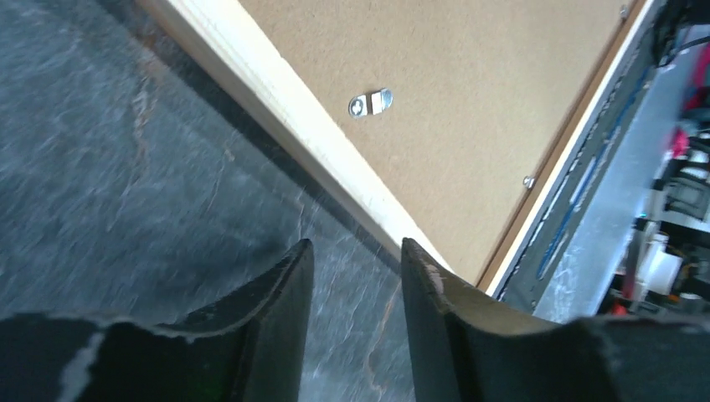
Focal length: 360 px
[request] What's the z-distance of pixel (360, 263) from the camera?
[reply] 0.189 metres.
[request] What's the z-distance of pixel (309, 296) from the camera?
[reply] 0.139 metres.
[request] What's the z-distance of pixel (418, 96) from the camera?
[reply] 0.167 metres.
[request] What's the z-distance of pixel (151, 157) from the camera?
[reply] 0.108 metres.
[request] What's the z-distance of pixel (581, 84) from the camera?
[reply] 0.308 metres.
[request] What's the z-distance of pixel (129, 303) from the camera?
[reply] 0.116 metres.
